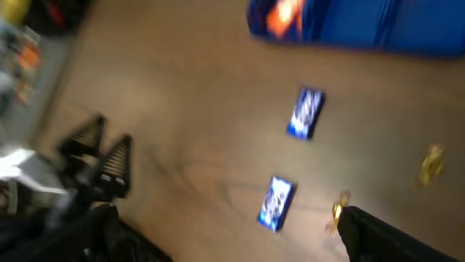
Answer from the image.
Q: left or right of the gripper, the blue candies?
A: Right.
Q: How far ahead of your fingertips is the blue candies, counting only the way the gripper faces? (in mm)
A: 200 mm.
